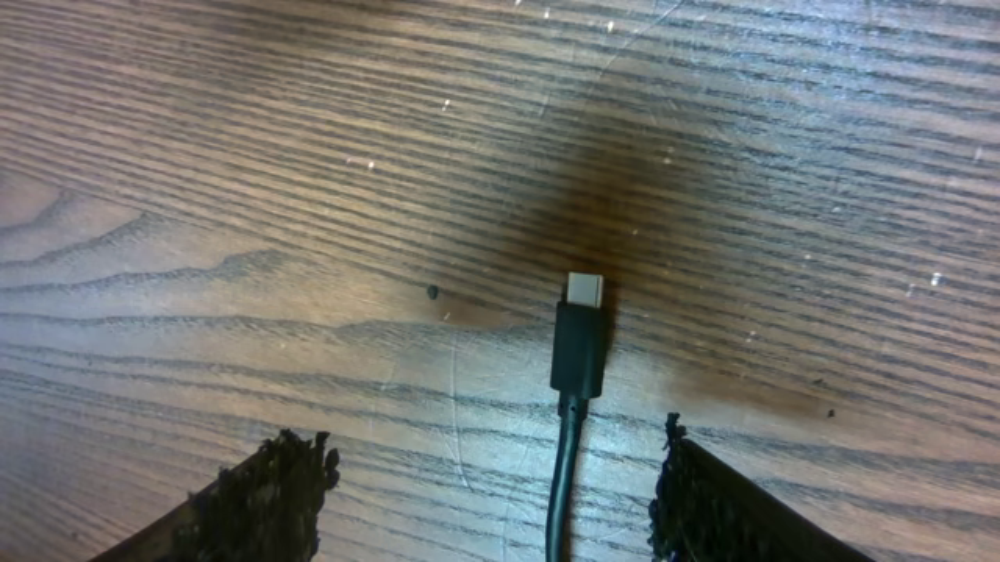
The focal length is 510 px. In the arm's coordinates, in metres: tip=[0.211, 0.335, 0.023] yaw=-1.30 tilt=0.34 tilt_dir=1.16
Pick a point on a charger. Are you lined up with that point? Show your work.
Charger: pixel (578, 352)
Spot straight below the gripper: (531, 391)
Offset right in the picture ≈ 0.012 m
Offset up in the picture ≈ 0.014 m
Picture right, in the arm's axes = (cos(yaw), sin(yaw)) = (cos(-1.30), sin(-1.30)) = (0.267, -0.964)
Picture up, in the arm's axes = (-sin(yaw), cos(yaw)) = (0.964, 0.267)
Move = offset right * picture right + offset up * picture up = 0.012 * (0.267, -0.964) + 0.014 * (0.964, 0.267) = (0.017, -0.008) m
Target = tip + move = (0.211, 0.335) + (0.017, -0.008) = (0.228, 0.327) m
Distance to move = sqrt(0.017^2 + (-0.008)^2) = 0.019 m
Lined up (within 0.02 m)? 0.019 < 0.02, so yes
